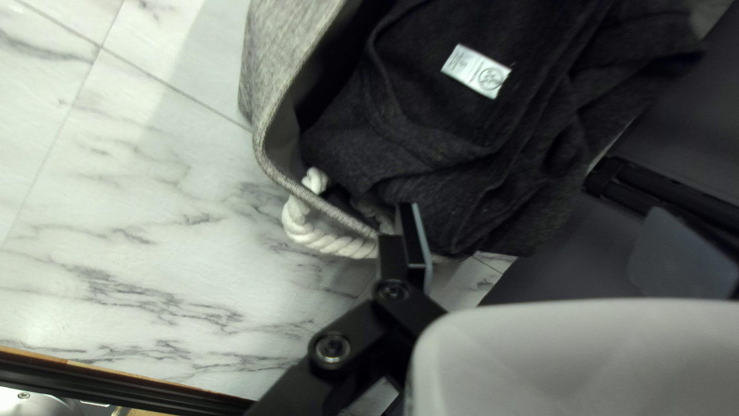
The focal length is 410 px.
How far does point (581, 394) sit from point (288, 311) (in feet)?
1.271

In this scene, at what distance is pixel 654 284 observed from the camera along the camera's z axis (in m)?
0.140

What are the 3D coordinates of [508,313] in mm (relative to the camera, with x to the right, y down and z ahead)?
(29, 20, 78)

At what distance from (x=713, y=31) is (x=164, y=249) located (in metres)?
0.597

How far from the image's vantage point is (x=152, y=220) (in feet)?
1.122

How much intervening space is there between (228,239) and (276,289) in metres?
0.076

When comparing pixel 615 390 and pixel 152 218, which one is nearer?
pixel 615 390

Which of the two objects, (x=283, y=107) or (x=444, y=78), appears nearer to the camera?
(x=283, y=107)

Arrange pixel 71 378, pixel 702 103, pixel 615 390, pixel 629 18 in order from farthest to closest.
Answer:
pixel 702 103 > pixel 71 378 > pixel 629 18 > pixel 615 390

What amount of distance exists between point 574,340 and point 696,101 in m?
0.489

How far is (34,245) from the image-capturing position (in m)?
0.322

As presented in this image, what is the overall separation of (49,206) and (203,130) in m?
0.130

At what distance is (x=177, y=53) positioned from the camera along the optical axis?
11.59 inches

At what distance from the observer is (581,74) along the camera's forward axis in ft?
0.815

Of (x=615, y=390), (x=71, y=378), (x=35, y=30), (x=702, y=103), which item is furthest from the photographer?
(x=702, y=103)

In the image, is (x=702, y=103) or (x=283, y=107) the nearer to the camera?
(x=283, y=107)

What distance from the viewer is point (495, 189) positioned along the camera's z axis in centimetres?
23.8

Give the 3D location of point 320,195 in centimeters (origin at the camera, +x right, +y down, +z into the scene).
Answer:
(-2.5, -1.0, 27.1)

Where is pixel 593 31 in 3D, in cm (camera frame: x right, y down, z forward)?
(13.6, -10.4, 23.5)

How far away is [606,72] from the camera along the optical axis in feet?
0.806

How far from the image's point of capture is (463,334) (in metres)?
0.075

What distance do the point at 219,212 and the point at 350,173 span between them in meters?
0.169

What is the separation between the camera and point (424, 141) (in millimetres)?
229
